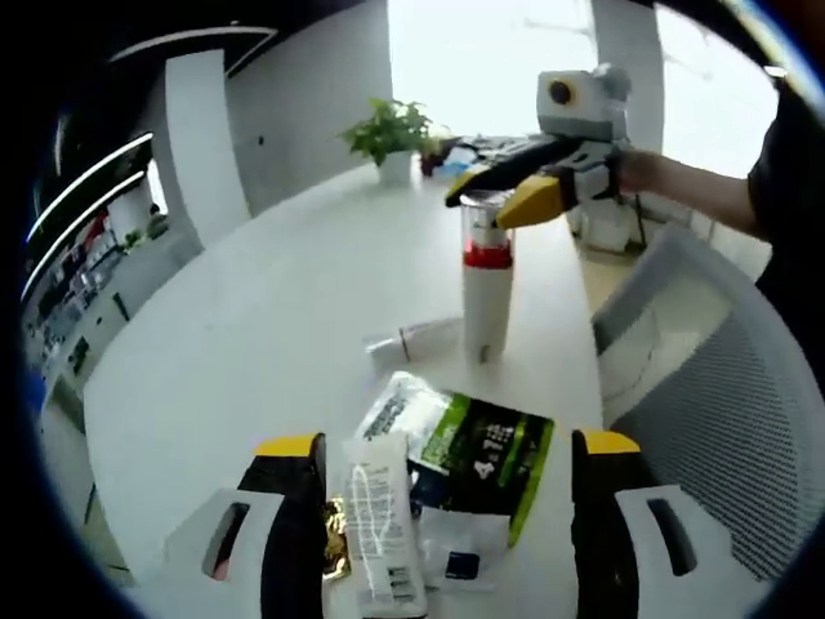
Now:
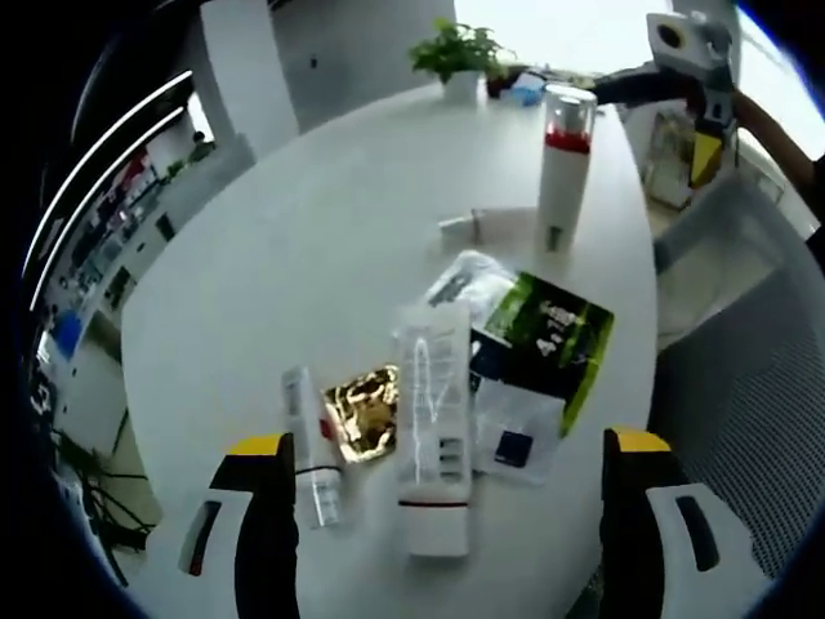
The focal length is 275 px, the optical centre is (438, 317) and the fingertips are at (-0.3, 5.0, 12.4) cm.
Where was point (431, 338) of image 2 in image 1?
[369, 474]
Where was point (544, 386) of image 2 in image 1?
[485, 506]
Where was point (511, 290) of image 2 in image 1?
[445, 415]
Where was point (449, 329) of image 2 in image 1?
[384, 467]
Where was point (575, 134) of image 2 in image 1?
[495, 247]
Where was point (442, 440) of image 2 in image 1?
[391, 569]
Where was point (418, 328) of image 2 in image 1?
[356, 463]
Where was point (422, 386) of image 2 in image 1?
[366, 523]
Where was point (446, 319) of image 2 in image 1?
[382, 454]
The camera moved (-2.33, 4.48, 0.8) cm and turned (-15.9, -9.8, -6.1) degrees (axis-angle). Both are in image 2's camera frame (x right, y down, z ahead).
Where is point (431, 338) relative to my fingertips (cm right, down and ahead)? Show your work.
In image 1: (369, 474)
Lens distortion: too large to triangulate
Depth: about 20.1 cm
Right of the camera = (x - centre x) * depth / focal length = (431 - 438) * 20.1 / 275 = -0.5 cm
Down from the camera = (y - centre y) * depth / focal length = (338 - 317) * 20.1 / 275 = 1.5 cm
From the fingertips = (right, down, depth) - fingertips = (-0.5, 1.5, 20.1) - (-0.3, 5.0, 12.4) = (-0.2, -3.5, 7.7) cm
Between the fingers? no
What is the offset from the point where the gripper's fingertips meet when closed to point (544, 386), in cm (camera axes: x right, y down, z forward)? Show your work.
In image 1: (485, 506)
Lens distortion: too large to triangulate
Depth: about 18.3 cm
Right of the camera: about 7.6 cm
Down from the camera: about 4.9 cm
From the fingertips = (right, down, depth) - fingertips = (7.6, 4.9, 18.3) - (-0.3, 5.0, 12.4) = (7.9, -0.1, 5.9) cm
Between the fingers? no
